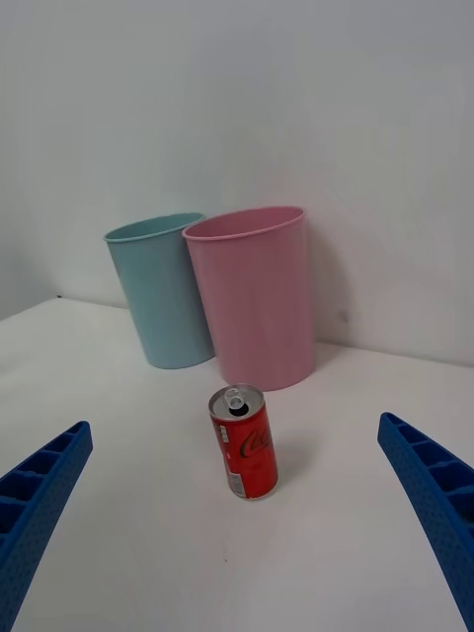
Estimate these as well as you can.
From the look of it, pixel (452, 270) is 18.5 inches from the camera.
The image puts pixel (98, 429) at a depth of 20.8 inches.
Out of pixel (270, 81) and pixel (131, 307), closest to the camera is pixel (270, 81).
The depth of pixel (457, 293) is 18.8 inches.
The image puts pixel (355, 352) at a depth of 23.2 inches.
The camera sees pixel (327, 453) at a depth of 16.4 inches.
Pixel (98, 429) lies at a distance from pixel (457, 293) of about 19.7 inches.
